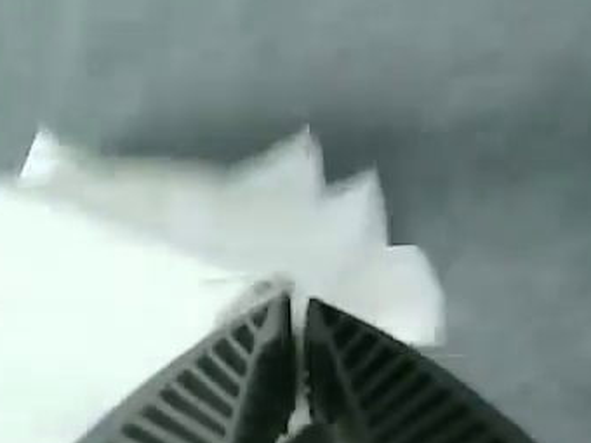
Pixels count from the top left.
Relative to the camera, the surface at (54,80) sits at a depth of 34.8 cm.
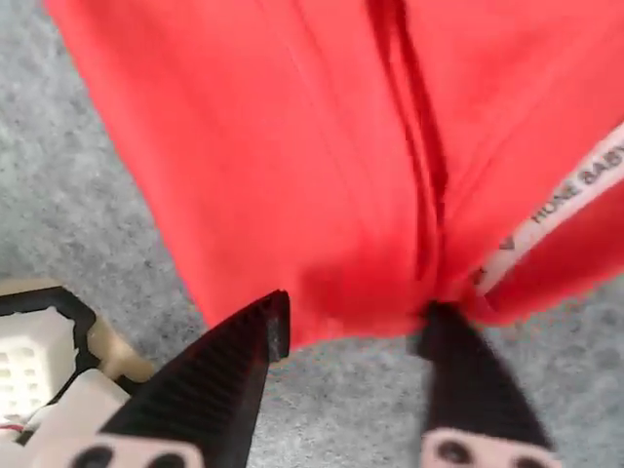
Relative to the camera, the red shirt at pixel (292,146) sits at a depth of 11.0 cm.
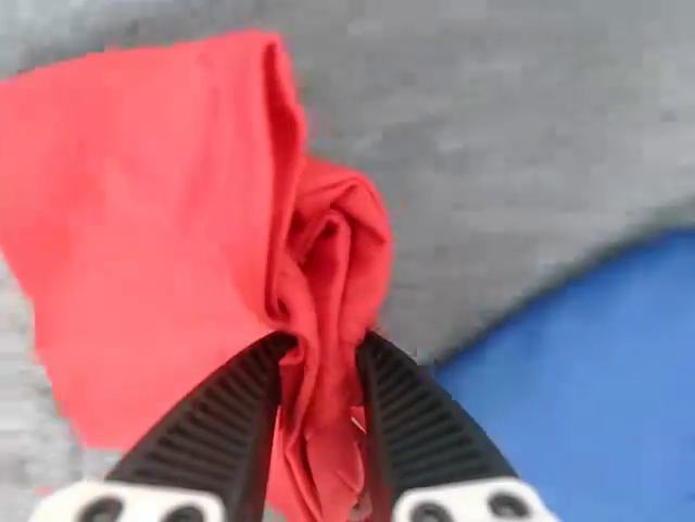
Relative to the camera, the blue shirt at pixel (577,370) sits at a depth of 20.2 cm.
